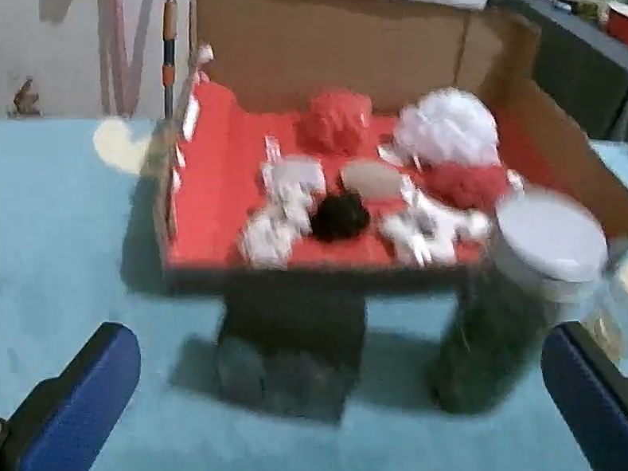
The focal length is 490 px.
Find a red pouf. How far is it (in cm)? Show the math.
Location: (336, 124)
Edges: (332, 152), (337, 90)
Size in pixels = √((337 − 332)² + (152 − 90)²) = 62 px
Physical size ≈ 5.7 cm
Depth = focal length × physical size / size in pixels = 490 × 5.7 / 62 = 45.0 cm
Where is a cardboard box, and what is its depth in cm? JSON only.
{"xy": [282, 45], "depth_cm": 46.7}
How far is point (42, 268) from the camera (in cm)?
29.5
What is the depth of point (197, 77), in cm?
43.4
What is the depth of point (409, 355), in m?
0.285
